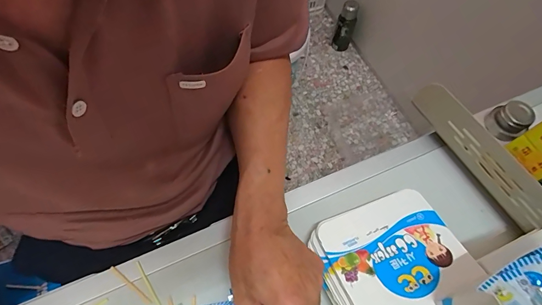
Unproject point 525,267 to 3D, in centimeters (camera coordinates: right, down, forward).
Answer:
(22.5, 10.2, 29.9)

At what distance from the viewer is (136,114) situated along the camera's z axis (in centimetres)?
25.6

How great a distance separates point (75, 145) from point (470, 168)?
0.447 meters

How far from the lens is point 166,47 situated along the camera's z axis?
0.230 m

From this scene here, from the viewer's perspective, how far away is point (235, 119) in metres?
0.376

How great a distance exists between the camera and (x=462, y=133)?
425mm

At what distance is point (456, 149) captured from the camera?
0.444 metres

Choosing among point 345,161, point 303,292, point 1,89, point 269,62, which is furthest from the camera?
point 345,161

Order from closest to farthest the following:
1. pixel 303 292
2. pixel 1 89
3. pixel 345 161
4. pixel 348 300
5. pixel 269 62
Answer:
pixel 1 89
pixel 303 292
pixel 348 300
pixel 269 62
pixel 345 161

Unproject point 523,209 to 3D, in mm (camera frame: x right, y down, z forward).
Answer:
(289, 65, 387)

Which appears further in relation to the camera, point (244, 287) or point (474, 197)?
point (474, 197)

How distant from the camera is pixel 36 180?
0.252 metres

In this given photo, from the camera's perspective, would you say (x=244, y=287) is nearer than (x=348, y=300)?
Yes

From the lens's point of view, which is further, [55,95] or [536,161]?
[536,161]

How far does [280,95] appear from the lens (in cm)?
37.5

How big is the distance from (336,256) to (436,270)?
0.102 m

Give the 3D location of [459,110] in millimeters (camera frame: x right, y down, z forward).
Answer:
(235, -52, 419)

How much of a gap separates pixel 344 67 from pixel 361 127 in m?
0.293

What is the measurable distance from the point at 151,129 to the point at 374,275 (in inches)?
10.27

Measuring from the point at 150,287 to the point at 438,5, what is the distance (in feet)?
1.663

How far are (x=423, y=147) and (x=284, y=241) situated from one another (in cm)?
27.8

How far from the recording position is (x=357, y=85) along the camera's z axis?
1328 mm

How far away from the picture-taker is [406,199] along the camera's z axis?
414mm
